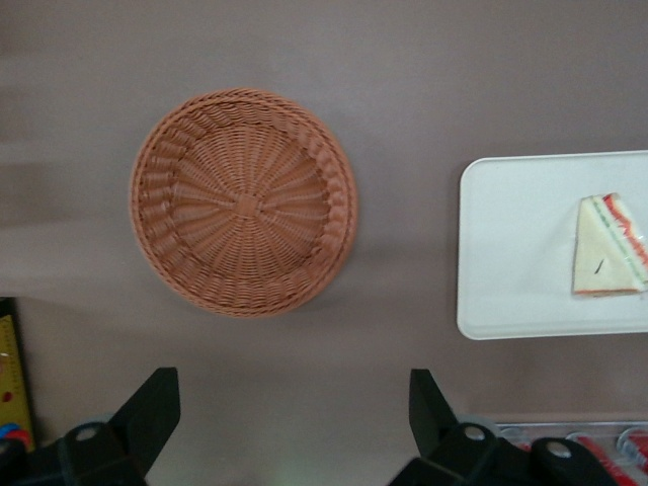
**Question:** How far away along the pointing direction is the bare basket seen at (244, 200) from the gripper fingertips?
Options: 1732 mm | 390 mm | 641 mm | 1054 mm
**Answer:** 390 mm

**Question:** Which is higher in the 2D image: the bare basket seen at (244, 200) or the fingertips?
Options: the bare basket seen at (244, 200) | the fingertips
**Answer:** the bare basket seen at (244, 200)

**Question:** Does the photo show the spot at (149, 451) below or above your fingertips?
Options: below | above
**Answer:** below

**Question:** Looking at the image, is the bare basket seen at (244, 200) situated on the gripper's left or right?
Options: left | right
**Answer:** left

